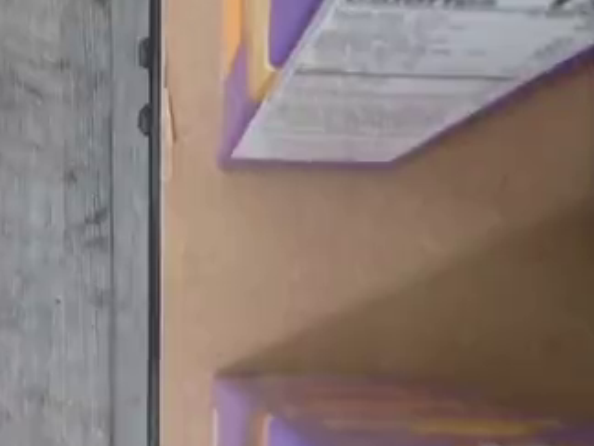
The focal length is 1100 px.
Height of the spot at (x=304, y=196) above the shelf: 0.0in
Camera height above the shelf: 12.0in
